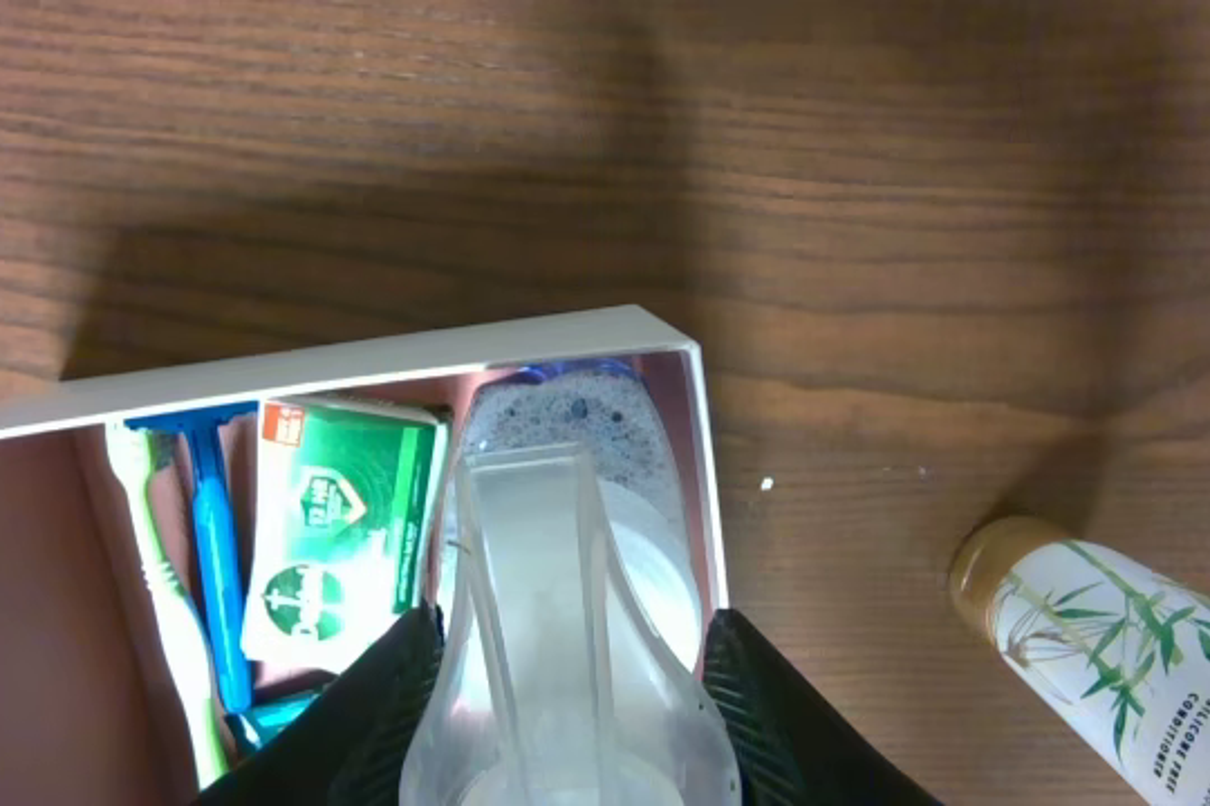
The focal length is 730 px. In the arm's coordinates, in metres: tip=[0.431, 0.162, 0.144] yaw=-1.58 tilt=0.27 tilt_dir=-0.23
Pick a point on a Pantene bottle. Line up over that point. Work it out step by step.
Pantene bottle: at (1157, 670)
Where the gripper would land: (545, 429)
Gap right in the picture ≈ 0.152 m
Gap up in the picture ≈ -0.046 m
Picture right, in the arm's axes = (cos(yaw), sin(yaw)) = (cos(-1.58), sin(-1.58)) = (-0.009, -1.000)
Picture up, in the arm's axes = (-sin(yaw), cos(yaw)) = (1.000, -0.009)
Move = gap right × picture right + gap up × picture up = 0.152 × (-0.009, -1.000) + (-0.046) × (1.000, -0.009) = (-0.047, -0.152) m
Target = tip + move = (0.431, 0.162) + (-0.047, -0.152) = (0.384, 0.010) m
Length of the move = √((-0.047)² + (-0.152)²) = 0.159 m
Lined up to begin with (within 0.02 m)? 0.159 ≥ 0.02, so no
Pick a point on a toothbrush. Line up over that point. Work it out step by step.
Toothbrush: at (126, 444)
Where the gripper would land: (545, 429)
Gap right in the picture ≈ -0.126 m
Gap up in the picture ≈ 0.000 m
Picture right, in the arm's axes = (cos(yaw), sin(yaw)) = (cos(-1.58), sin(-1.58)) = (-0.009, -1.000)
Picture up, in the arm's axes = (-sin(yaw), cos(yaw)) = (1.000, -0.009)
Move = gap right × picture right + gap up × picture up = -0.126 × (-0.009, -1.000) + 0.000 × (1.000, -0.009) = (0.001, 0.126) m
Target = tip + move = (0.431, 0.162) + (0.001, 0.126) = (0.432, 0.288) m
Length of the move = √(0.001² + 0.126²) = 0.126 m
Lined up to begin with (within 0.02 m)? 0.126 ≥ 0.02, so no
